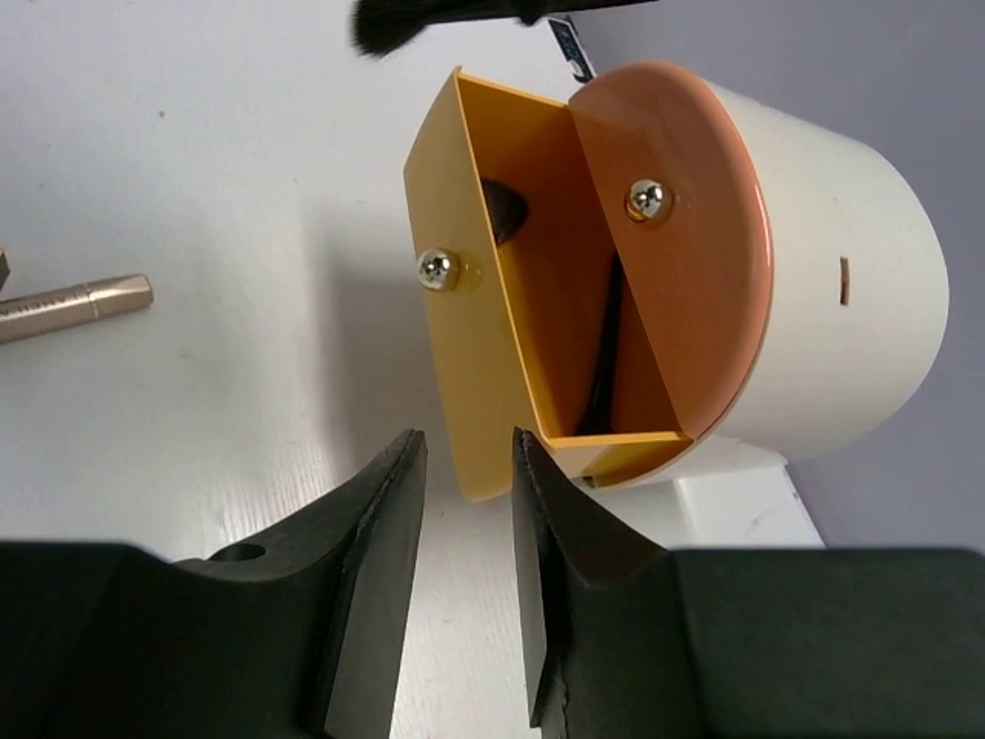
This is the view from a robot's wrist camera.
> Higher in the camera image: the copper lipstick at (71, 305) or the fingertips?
The copper lipstick at (71, 305)
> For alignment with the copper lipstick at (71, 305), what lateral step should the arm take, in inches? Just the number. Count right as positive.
-9.2
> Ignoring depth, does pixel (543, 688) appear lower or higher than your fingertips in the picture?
Lower
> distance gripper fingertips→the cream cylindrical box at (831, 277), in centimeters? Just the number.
21.3
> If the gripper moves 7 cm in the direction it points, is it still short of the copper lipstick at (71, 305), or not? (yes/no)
Yes
